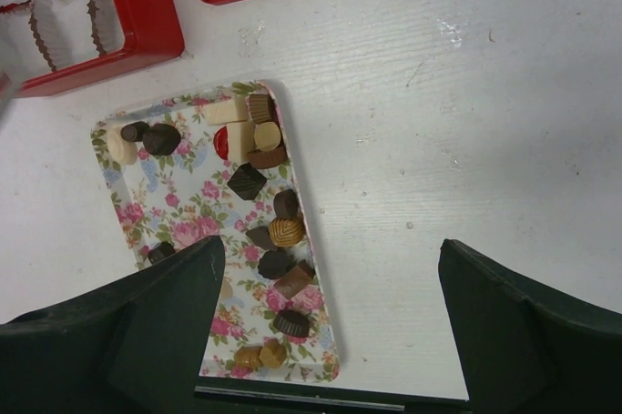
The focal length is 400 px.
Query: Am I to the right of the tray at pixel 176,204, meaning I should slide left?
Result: yes
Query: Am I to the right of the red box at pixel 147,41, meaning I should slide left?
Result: yes
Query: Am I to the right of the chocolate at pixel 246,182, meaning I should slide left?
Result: yes
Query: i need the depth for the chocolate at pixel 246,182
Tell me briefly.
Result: Relative to the camera, the chocolate at pixel 246,182 sits at a depth of 13.8 in.
